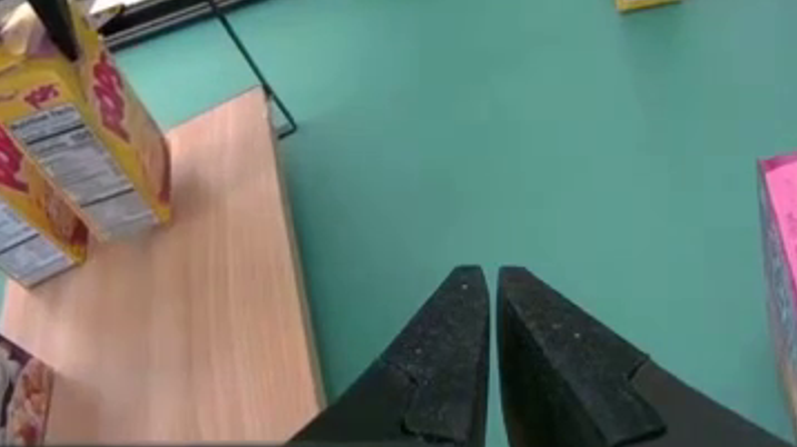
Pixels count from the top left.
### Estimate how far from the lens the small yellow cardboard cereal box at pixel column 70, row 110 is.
0.377 m

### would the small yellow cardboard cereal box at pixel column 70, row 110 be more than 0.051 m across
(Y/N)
Y

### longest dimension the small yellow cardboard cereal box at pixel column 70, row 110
0.141 m

